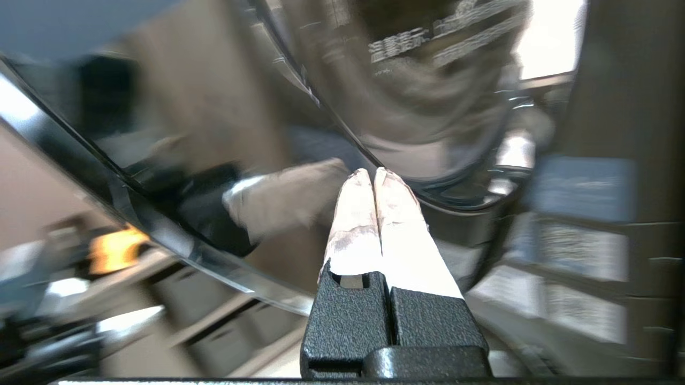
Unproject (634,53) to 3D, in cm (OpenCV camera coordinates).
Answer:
(32.8, -15.6, 39.2)

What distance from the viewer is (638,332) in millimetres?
547

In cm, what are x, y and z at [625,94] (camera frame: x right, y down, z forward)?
(33.5, -11.7, 41.2)

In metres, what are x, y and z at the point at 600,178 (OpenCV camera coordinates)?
(0.350, -0.019, 0.473)

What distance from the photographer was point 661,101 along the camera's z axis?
15.81 inches

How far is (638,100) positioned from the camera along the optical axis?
1.341 ft

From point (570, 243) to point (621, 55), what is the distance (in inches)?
11.23

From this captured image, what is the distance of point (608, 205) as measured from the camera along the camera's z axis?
48.1 cm

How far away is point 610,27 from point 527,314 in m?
0.52

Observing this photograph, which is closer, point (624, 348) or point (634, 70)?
point (634, 70)

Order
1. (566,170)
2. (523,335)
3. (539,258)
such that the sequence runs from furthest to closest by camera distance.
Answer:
(523,335), (539,258), (566,170)

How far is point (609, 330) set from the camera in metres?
0.57

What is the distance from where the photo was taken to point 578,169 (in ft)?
1.60

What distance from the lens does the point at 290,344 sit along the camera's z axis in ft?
6.61

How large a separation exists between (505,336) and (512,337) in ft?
0.06

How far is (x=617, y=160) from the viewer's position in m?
0.45

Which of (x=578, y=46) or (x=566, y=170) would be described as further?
(x=566, y=170)

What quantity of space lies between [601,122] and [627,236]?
17.0 cm

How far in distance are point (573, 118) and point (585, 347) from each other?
42.9 cm

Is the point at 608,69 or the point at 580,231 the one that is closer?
the point at 608,69

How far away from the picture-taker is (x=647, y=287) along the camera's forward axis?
505mm

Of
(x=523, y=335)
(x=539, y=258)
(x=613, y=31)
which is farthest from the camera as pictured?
(x=523, y=335)

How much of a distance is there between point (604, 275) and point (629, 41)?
1.118 ft
